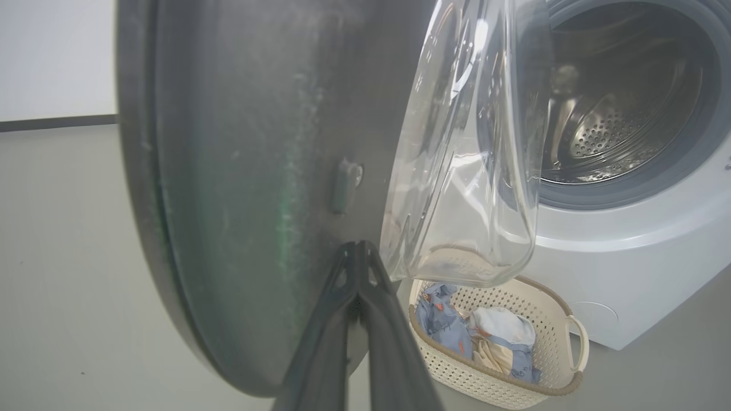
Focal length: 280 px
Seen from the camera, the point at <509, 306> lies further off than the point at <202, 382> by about 4.3 inches.
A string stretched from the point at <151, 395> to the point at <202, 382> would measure 3.1 inches.
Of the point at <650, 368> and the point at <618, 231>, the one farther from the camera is the point at <650, 368>.
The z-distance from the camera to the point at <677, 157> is 15.2 inches.
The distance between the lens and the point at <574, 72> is 24.2 inches.
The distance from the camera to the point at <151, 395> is 17.9 inches.
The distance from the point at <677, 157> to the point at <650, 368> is 18.7 inches.
